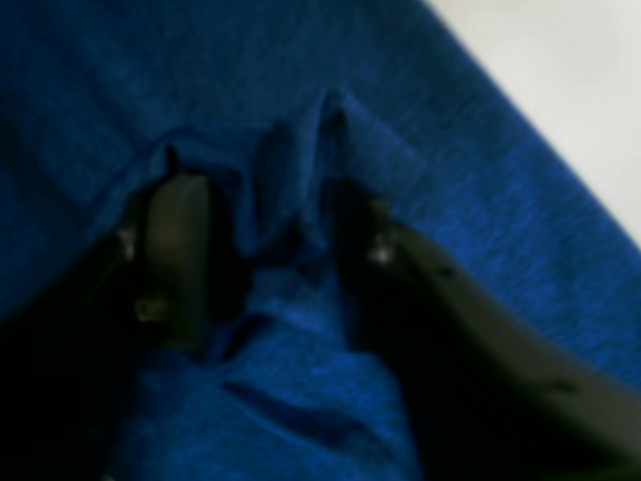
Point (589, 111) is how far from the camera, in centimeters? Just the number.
12.3
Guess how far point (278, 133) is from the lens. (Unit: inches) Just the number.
4.5
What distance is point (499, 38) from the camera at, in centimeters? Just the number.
12.1
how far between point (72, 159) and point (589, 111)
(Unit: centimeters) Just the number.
15.9
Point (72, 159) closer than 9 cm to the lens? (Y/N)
N
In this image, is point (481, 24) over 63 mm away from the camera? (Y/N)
Y
